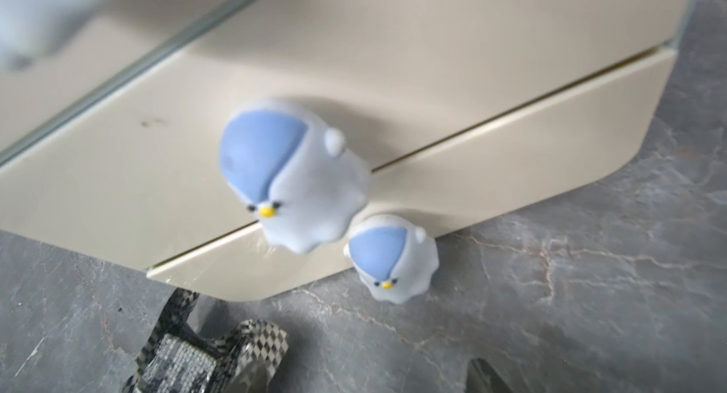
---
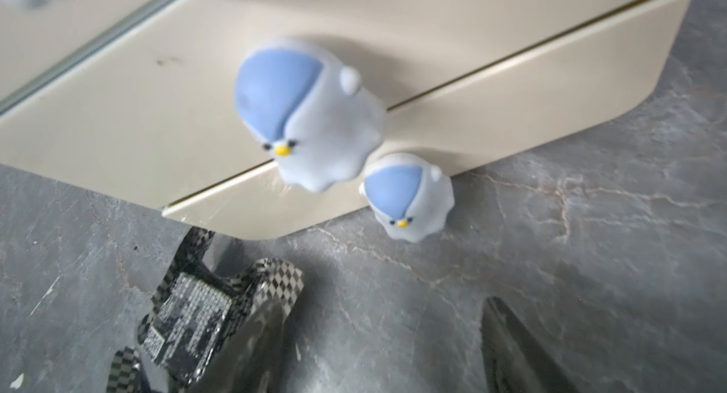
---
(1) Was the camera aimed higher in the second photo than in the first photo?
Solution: No.
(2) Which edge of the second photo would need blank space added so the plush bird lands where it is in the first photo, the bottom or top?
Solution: Top.
